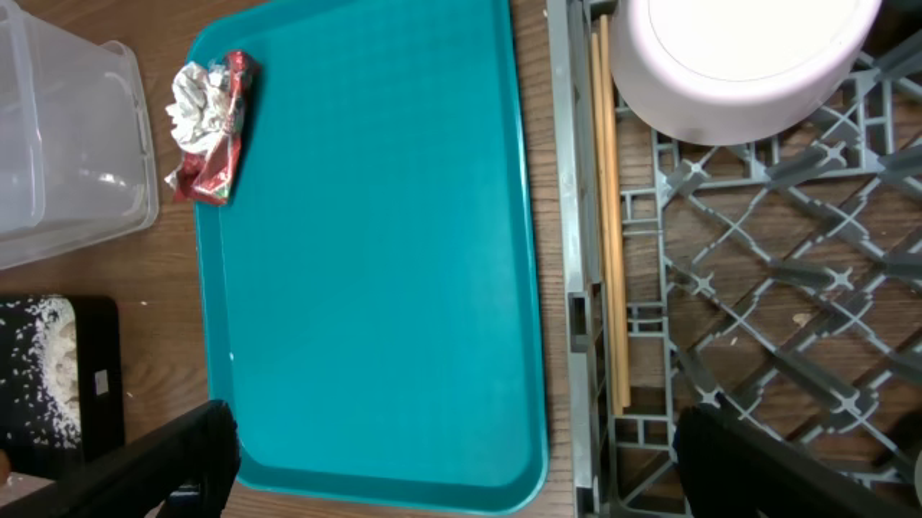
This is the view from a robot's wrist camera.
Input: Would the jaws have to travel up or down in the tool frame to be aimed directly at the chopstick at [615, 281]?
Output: down
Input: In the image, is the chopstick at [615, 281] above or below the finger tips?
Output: above
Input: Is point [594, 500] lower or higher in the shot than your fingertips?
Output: lower
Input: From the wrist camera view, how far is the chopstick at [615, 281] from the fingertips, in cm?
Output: approx 21.8 cm
